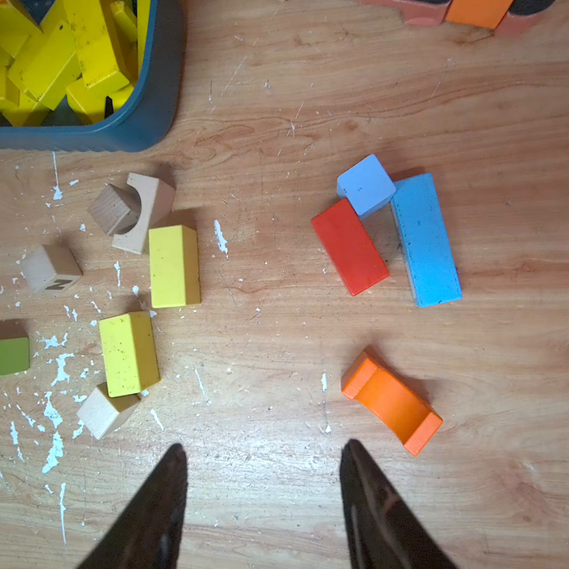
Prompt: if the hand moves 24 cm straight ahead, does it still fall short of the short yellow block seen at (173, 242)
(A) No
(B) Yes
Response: A

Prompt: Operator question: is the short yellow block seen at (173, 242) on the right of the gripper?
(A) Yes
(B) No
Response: B

